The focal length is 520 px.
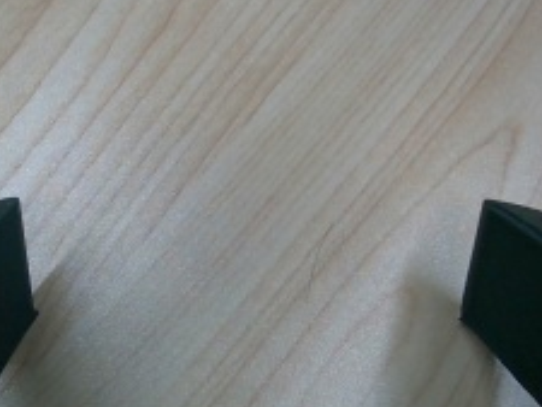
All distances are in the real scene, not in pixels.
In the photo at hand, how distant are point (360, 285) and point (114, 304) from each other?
49mm

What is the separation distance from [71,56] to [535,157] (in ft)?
0.366

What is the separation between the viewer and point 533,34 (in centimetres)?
14.5

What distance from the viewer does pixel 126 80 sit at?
0.404ft

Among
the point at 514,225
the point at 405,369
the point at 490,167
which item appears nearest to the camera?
the point at 514,225

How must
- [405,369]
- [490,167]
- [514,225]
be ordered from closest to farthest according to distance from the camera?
[514,225] < [405,369] < [490,167]

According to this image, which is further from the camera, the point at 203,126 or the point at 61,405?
the point at 203,126

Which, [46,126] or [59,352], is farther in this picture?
[46,126]

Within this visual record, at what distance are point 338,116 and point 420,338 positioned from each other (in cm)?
5.3

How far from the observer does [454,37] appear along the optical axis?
141 millimetres

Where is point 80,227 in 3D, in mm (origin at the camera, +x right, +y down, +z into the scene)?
(-40, 5, 105)

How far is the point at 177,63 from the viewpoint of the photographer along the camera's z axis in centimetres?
12.7

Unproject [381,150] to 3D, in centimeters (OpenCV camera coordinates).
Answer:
(2.4, -1.2, 12.2)

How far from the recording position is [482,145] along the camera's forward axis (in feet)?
0.415

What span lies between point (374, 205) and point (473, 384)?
0.039 meters

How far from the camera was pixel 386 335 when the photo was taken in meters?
0.103

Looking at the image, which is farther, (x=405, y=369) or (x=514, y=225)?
(x=405, y=369)

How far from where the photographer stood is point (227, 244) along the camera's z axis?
0.107 metres

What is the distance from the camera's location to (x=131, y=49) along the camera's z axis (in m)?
0.128

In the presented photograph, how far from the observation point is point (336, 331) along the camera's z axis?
0.102 m

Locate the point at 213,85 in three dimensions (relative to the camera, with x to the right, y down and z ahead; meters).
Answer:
(-0.014, -0.028, 0.125)
